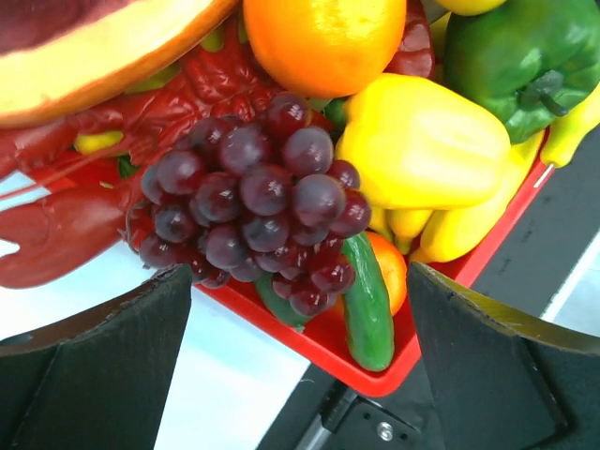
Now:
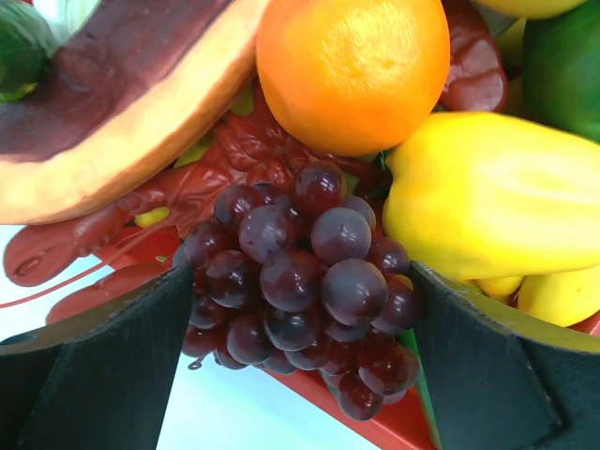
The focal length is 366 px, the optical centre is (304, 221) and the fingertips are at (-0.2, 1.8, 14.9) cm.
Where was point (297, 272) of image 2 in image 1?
[274, 181]
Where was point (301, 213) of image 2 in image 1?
[270, 137]
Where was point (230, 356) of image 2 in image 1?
[202, 262]
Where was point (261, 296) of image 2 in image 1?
[240, 204]
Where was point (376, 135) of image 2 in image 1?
[343, 80]
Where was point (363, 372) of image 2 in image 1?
[314, 276]
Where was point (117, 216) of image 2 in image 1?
[66, 133]
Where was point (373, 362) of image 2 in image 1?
[322, 268]
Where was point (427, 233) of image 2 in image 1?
[371, 167]
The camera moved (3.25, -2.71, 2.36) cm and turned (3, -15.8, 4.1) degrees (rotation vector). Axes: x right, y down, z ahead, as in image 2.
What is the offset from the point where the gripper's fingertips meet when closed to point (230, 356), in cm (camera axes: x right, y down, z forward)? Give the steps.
Match in image 1: (202, 262)
Lens distortion: small
Without the rotation = (202, 262) rotated by (-3, 15.8, -4.1) degrees = (309, 283)
Parallax in x = 309 - 230 = 79 px
Pixels from centre = 309 - 304 = 5 px
Depth = (focal length * move right - pixels from centre * move ahead) / parallax = (366 * 3.25 - 5 * 2.36) / 79 = (1189.5 - 11.8) / 79 = 1177.7 / 79 = 14.9 cm
Right of the camera = (x - centre x) * depth / focal length = (230 - 304) * 14.9 / 366 = -3.0 cm
Down from the camera = (y - centre y) * depth / focal length = (356 - 221) * 14.9 / 366 = 5.5 cm
From the fingertips = (right, down, depth) - fingertips = (-3.0, 5.5, 14.9) - (-0.2, 1.8, 14.9) = (-2.8, 3.7, 0.0) cm
Between the fingers? no
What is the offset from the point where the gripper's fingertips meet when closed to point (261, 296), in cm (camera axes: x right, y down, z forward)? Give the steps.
Match in image 1: (240, 204)
Lens distortion: small
Without the rotation = (240, 204) rotated by (-3, 15.8, -4.1) degrees = (341, 224)
Parallax in x = 341 - 261 = 80 px
Pixels from centre = 341 - 304 = 37 px
Depth = (focal length * move right - pixels from centre * move ahead) / parallax = (366 * 3.25 - 37 * 2.36) / 80 = (1189.5 - 87.32) / 80 = 1102.18 / 80 = 13.8 cm
Right of the camera = (x - centre x) * depth / focal length = (261 - 304) * 13.8 / 366 = -1.6 cm
Down from the camera = (y - centre y) * depth / focal length = (296 - 221) * 13.8 / 366 = 2.8 cm
From the fingertips = (right, down, depth) - fingertips = (-1.6, 2.8, 13.8) - (-0.2, 1.8, 14.9) = (-1.4, 1.0, -1.1) cm
Between the fingers? yes
